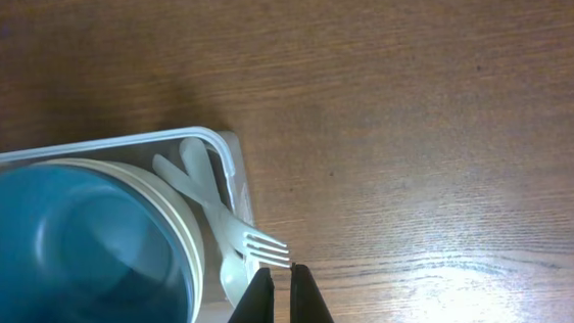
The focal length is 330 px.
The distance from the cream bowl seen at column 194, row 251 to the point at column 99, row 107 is 15 centimeters.
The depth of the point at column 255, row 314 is 7 centimeters.
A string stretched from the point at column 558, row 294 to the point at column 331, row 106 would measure 26 centimeters.
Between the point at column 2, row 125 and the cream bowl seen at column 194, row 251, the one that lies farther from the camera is the point at column 2, row 125.
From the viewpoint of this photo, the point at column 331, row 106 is 27 centimeters away.
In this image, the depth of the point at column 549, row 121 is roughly 27 centimeters.
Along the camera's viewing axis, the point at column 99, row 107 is 27 centimeters out.
